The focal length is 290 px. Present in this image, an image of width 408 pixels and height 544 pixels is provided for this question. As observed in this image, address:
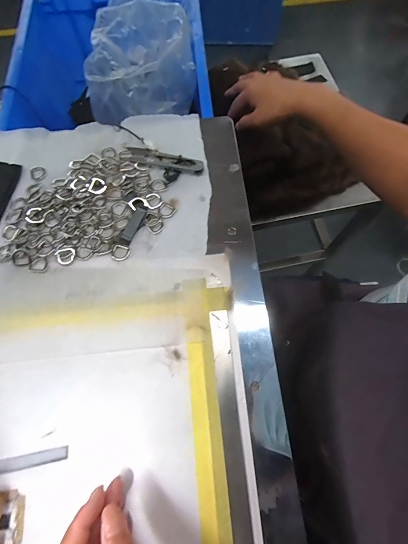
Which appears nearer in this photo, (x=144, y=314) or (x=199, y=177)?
(x=144, y=314)

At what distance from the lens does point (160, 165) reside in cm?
34.6

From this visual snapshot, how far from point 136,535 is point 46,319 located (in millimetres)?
197

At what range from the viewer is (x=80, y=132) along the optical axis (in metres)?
0.37

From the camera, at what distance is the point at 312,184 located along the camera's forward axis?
1.789ft

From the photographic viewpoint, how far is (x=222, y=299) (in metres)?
0.29

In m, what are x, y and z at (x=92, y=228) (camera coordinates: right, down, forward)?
(-0.124, -0.048, 0.321)

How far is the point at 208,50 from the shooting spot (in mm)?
1778

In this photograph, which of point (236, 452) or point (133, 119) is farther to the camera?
point (133, 119)

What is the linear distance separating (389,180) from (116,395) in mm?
408

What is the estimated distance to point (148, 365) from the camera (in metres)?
0.27

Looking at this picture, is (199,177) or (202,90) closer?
(199,177)

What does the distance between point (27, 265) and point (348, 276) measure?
37.99 inches

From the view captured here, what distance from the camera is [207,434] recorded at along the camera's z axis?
24.7 cm

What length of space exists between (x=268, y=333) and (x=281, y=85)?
1.224ft

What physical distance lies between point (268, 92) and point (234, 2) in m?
1.62

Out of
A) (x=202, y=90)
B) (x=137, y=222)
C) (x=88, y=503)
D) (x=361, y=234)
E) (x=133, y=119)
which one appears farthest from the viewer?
(x=361, y=234)

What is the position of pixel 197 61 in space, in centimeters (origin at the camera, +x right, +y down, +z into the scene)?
(-1.1, -38.1, 52.2)

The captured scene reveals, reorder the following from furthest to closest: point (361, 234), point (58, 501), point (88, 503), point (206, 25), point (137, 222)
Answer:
point (206, 25) > point (361, 234) > point (137, 222) > point (58, 501) > point (88, 503)

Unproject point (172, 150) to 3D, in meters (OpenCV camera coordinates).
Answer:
(-0.038, -0.148, 0.352)

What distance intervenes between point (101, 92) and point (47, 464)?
0.54 metres

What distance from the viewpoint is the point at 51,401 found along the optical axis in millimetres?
262

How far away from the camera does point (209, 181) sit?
341 millimetres
